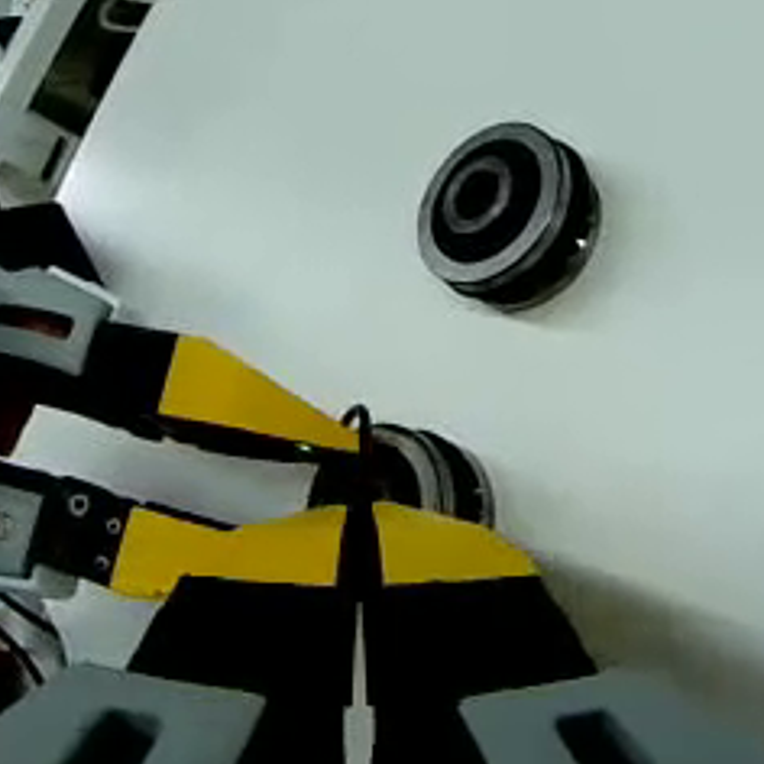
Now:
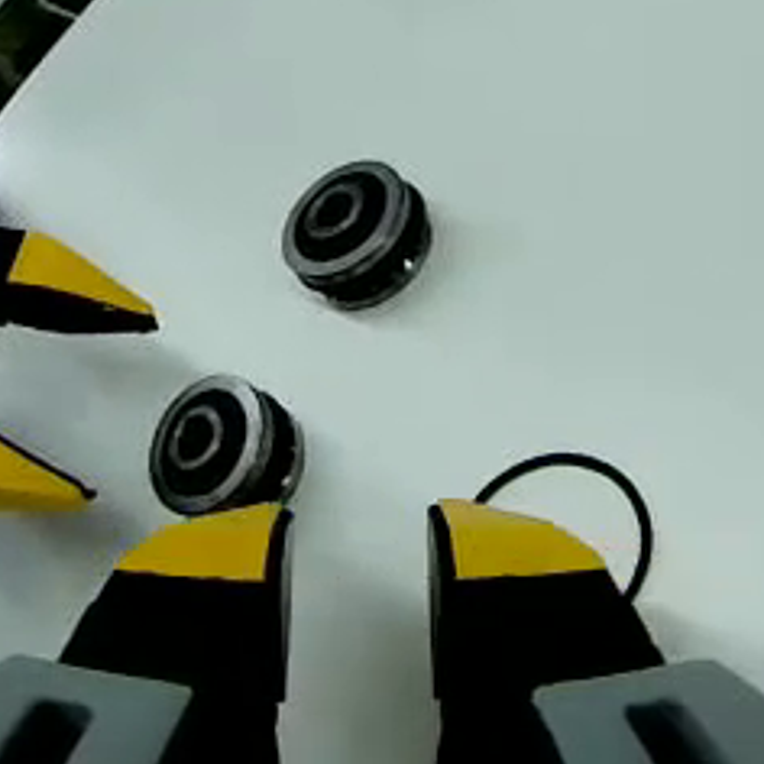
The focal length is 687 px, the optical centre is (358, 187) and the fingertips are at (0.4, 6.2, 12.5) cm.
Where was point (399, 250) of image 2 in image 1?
[569, 228]
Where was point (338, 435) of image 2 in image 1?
[535, 470]
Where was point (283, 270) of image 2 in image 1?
[429, 278]
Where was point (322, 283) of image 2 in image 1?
[480, 288]
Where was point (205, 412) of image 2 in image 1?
[374, 481]
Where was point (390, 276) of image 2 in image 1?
[564, 262]
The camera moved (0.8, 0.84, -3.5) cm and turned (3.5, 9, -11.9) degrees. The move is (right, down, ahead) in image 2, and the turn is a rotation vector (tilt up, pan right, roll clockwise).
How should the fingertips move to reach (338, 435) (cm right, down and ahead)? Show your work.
In image 1: (535, 470)
Lens distortion: too large to triangulate
Estimated depth ≈ 17.1 cm
Right of the camera ≈ -0.5 cm
Down from the camera ≈ 6.5 cm
From the fingertips = (right, down, depth) - fingertips = (-0.5, 6.5, 17.1) - (0.4, 6.2, 12.5) = (-0.9, 0.3, 4.6) cm
Is that point where the fingertips would close? no
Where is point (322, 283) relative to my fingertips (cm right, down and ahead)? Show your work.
In image 1: (480, 288)
Lens distortion: small
Without the rotation = (480, 288) rotated by (-3.5, -9, 11.9) degrees = (345, 341)
Shift in y = 341 - 283 = 58 px
Pixels from centre = 341 - 187 = 154 px
Depth = (focal length * move down - pixels from centre * move ahead) / shift = (687 * 0.84 - 154 * (-3.5)) / 58 = (577.08 - (-539)) / 58 = 1116.08 / 58 = 19.2 cm
Right of the camera = (x - centre x) * depth / focal length = (322 - 358) * 19.2 / 687 = -1.0 cm
Down from the camera = (y - centre y) * depth / focal length = (283 - 187) * 19.2 / 687 = 2.7 cm
From the fingertips = (right, down, depth) - fingertips = (-1.0, 2.7, 19.2) - (0.4, 6.2, 12.5) = (-1.4, -3.5, 6.7) cm
Is that point where the fingertips would close? no
